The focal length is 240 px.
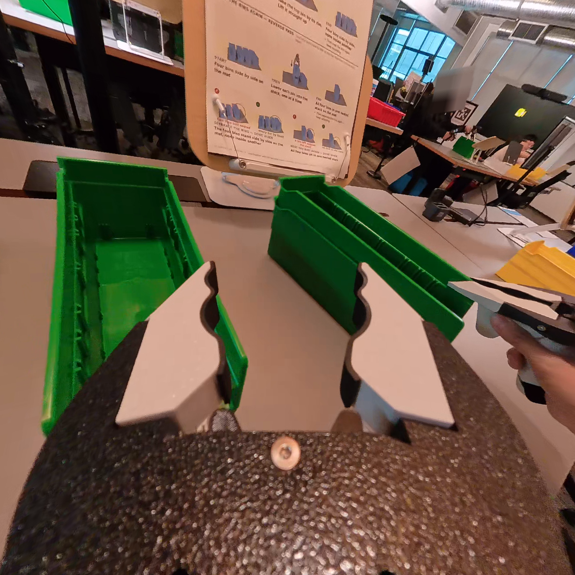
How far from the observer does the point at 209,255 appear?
373mm

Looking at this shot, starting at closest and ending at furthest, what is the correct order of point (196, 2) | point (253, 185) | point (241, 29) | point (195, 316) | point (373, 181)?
1. point (195, 316)
2. point (196, 2)
3. point (241, 29)
4. point (253, 185)
5. point (373, 181)

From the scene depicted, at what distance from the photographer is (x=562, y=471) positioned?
30.7cm

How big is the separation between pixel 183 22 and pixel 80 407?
449 millimetres

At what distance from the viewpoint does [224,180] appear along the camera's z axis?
1.787ft

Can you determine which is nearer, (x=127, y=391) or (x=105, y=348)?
(x=127, y=391)

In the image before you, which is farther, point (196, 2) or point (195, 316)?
point (196, 2)

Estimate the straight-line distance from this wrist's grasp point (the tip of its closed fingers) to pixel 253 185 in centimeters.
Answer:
47.0

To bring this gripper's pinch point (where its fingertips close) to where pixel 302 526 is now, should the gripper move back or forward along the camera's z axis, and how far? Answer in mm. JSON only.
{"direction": "back", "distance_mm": 112}

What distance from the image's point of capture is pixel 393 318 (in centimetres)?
9.2

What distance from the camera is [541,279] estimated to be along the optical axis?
0.622m

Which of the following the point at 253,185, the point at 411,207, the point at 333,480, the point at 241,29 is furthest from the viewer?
the point at 411,207

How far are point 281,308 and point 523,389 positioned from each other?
1.009 feet

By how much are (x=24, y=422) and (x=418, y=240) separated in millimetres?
794

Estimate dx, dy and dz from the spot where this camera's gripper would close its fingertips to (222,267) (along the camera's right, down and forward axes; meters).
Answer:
(-0.098, -0.015, 0.211)

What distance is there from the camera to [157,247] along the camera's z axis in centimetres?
34.9

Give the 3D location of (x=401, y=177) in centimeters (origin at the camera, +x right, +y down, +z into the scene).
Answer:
(160.4, -154.9, 340.5)

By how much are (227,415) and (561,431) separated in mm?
539

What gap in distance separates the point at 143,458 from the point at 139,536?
14 millimetres

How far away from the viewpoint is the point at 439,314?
255 millimetres

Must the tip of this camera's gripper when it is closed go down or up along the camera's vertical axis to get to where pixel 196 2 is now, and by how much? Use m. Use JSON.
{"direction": "up", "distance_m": 0.345}

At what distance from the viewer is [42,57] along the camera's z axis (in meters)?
1.166

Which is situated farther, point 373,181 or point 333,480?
point 373,181

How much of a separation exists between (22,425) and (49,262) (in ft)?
0.598

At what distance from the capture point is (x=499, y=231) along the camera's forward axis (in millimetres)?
1042

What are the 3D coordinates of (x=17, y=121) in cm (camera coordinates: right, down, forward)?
(-145.4, -89.3, 129.9)

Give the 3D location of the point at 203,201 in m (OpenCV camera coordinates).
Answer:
(-0.163, -0.168, 0.470)
